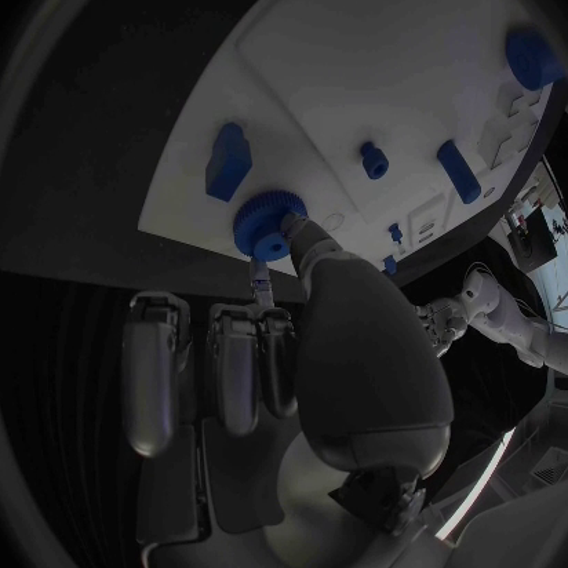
Measure the straight-line distance from the spot at pixel (139, 280) to the spot at pixel (383, 155). Use mm.
234 millimetres.
What's the range from the camera to the spot at pixel (219, 286)? Use mm.
232 millimetres.
Along the viewing direction, how far away is the spot at pixel (383, 155)? Use mm.
82 millimetres.
